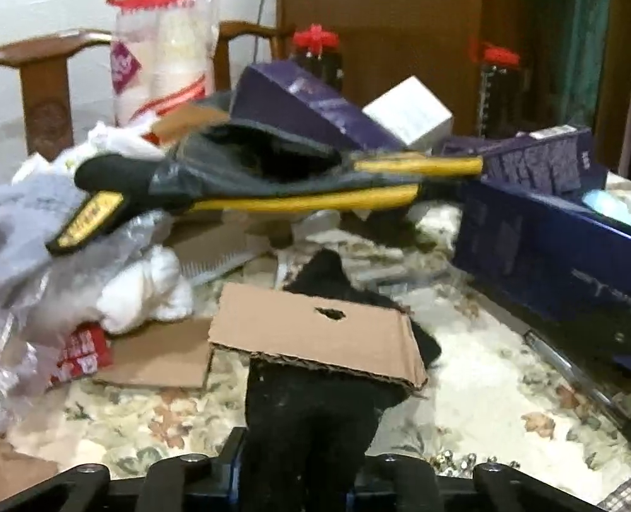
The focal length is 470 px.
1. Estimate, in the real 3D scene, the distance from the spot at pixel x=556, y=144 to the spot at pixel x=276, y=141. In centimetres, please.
That's roughly 27.4 cm.
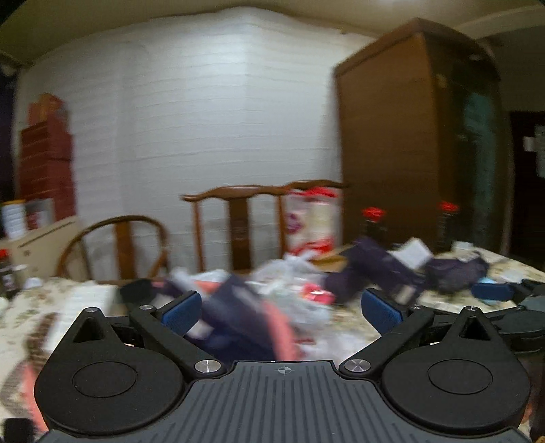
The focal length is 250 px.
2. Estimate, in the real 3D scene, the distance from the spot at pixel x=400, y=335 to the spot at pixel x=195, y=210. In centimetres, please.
That's roughly 111.5 cm.
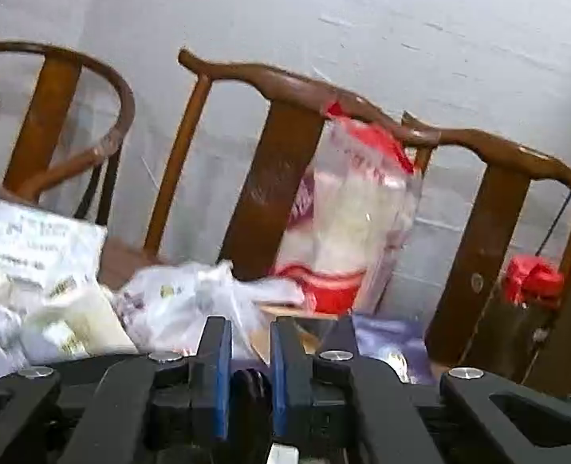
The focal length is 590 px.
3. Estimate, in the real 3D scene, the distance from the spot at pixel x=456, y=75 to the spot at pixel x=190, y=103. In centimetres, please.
That's roughly 64.0 cm.
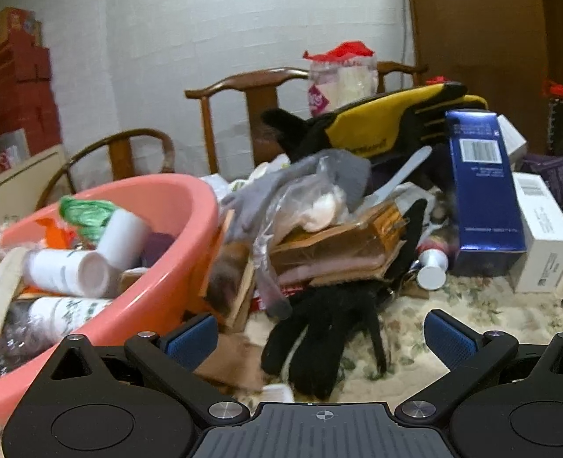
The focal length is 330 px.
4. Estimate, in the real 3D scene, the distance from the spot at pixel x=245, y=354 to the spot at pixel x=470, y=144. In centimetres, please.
That's roughly 27.1 cm.
